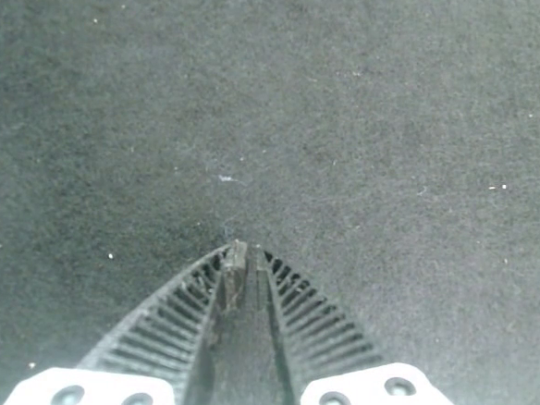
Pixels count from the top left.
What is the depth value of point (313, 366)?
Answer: about 85 mm
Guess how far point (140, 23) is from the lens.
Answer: about 148 mm
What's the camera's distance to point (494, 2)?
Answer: about 153 mm
